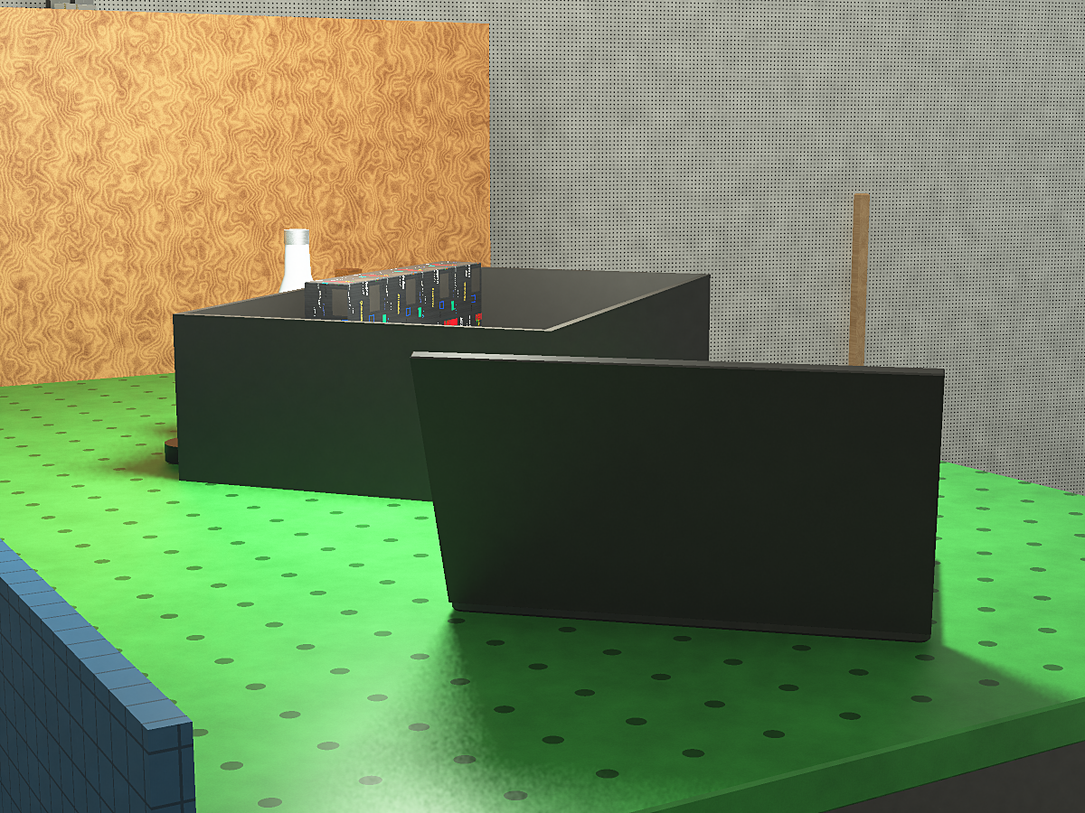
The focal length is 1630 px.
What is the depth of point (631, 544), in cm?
114.6
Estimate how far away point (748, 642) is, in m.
1.142
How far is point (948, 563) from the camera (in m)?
1.347
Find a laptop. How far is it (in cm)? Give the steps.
Location: (686, 490)
Endpoints: (431, 489), (937, 505)
Size in the image = √((937 − 431)² + (505 − 489)²) = 506 px
True size ≈ 34.7 cm
Distance from the camera = focal length × true size ÷ size in the image = 1630 × 34.7 ÷ 506 = 111.8 cm
